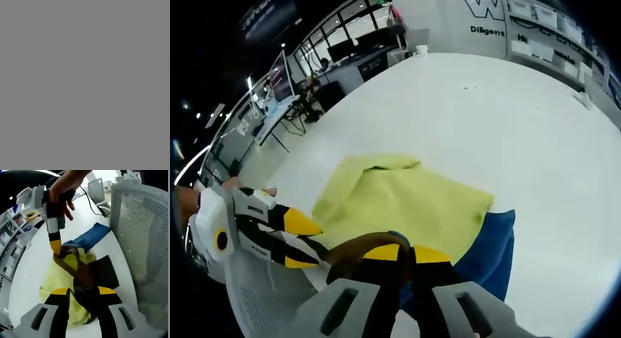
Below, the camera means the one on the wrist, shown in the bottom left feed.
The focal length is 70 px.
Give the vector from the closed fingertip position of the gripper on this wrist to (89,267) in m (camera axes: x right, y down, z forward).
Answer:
(0.017, -0.014, 0.081)

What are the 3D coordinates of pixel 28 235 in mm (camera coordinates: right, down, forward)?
(-1101, -355, 1131)

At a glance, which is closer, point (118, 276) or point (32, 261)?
point (118, 276)

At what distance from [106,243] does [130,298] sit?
0.17 meters

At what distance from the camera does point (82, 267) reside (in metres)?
0.18

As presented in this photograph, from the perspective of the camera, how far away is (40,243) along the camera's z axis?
60.2 cm

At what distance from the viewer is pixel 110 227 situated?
0.27 m

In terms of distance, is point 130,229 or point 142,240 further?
point 130,229

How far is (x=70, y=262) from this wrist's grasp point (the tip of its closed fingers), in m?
0.07

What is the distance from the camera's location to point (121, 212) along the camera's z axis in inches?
7.84

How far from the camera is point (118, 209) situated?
0.21 metres

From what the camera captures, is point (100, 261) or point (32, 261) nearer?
point (100, 261)

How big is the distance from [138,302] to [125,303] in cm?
3.2

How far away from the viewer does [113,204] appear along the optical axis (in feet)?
0.67

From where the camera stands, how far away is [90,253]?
0.24 m

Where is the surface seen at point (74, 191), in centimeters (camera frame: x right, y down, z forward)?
(-2.6, -16.7, 14.4)

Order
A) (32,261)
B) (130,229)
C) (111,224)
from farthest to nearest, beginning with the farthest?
(32,261) > (111,224) > (130,229)

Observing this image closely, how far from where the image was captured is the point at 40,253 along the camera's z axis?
44.6cm

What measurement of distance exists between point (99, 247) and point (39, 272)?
30.7 cm

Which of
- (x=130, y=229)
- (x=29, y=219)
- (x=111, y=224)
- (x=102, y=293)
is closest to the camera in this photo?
(x=102, y=293)

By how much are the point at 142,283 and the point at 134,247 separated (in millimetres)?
89

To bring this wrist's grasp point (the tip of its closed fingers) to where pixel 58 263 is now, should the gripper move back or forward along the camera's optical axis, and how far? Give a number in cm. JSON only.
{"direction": "forward", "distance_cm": 5.5}

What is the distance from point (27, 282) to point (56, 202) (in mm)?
457

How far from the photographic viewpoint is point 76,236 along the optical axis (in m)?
0.34

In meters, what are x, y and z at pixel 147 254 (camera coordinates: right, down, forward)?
(0.128, 0.000, 0.108)

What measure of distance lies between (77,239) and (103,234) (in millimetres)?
112

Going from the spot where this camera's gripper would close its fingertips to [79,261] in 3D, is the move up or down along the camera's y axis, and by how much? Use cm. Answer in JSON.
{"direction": "up", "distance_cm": 3.1}
